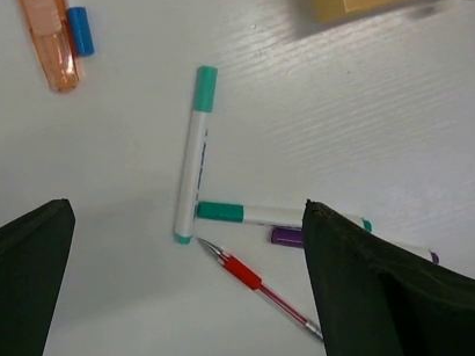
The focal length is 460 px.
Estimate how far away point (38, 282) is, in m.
0.122
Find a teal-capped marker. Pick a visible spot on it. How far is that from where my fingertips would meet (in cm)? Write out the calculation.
Where the fingertips would meet: pixel (183, 211), depth ~ 14.9 cm
Teal-capped marker: pixel (205, 85), depth ~ 30.1 cm
Forward = object depth - fingertip depth = 30.1 - 14.9 = 15.2 cm
Right of the fingertips ~ 0.8 cm
Down from the fingertips ~ -6.5 cm
Total distance = sqrt(forward**2 + right**2 + down**2) = sqrt(15.2**2 + 0.8**2 + (-6.5)**2) = 16.6 cm
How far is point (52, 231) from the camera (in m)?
0.133
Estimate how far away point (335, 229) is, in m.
0.115
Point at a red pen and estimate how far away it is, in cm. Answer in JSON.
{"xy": [251, 281], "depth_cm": 32.1}
